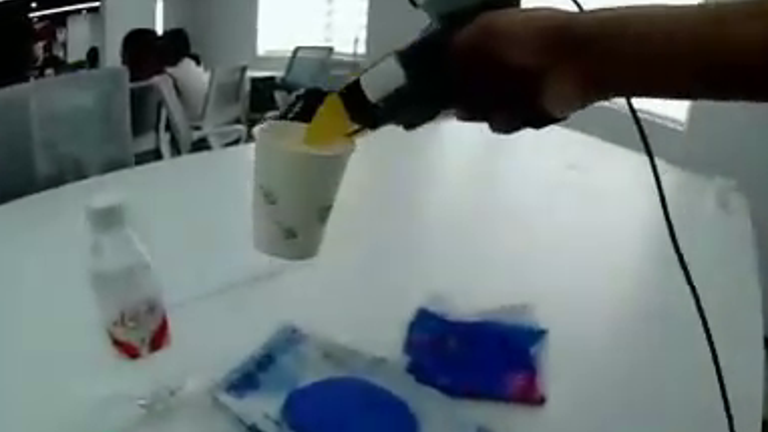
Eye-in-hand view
<question>If this were one lens of a stereo pair, which would show the smaller disparity between left and right images: the bottle at (123, 280) or the small blue packet at (481, 356)?</question>
<answer>the small blue packet</answer>
<question>Dragging both straight at the camera, does the bottle at (123, 280) reach it after the small blue packet at (481, 356)?</question>
<answer>no</answer>
<question>Seen through the back of a slide of this image, which side holds the bottle at (123, 280), right or left?</question>
<answer>right</answer>
<question>If the bottle at (123, 280) were pushed directly away from the paper cup, would it move to the left or right in the image?</question>
<answer>left</answer>
<question>If the image is covered over from the top downward, is the small blue packet at (481, 356) hidden before the paper cup?</question>
<answer>no</answer>
<question>If the robot collected items in top-down order as shown in the photo, which of the bottle at (123, 280) or the small blue packet at (481, 356) would be collected later?</question>
<answer>the small blue packet</answer>
